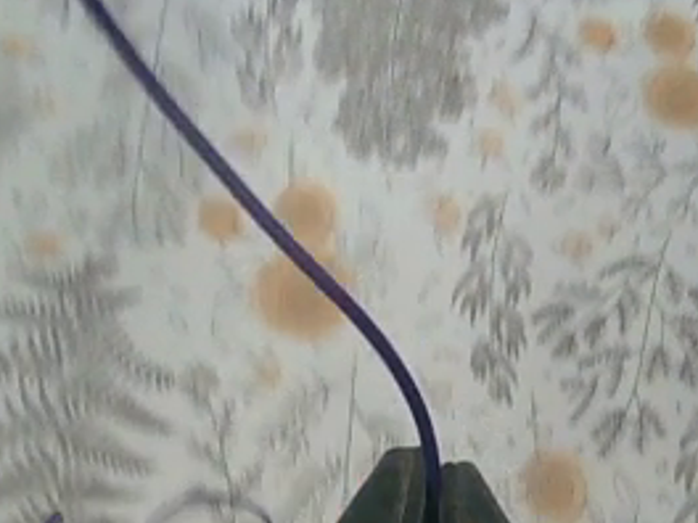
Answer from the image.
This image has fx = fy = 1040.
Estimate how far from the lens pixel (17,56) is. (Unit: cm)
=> It's 54.0 centimeters away.
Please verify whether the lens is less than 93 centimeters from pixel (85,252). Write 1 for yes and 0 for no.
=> 1
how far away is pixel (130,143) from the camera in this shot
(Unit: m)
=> Estimated at 0.514 meters.
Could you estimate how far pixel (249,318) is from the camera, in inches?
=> Its depth is about 18.5 inches.
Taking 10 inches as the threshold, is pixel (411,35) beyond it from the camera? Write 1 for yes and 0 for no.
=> 1
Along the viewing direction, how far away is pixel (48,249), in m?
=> It's about 0.487 meters away.
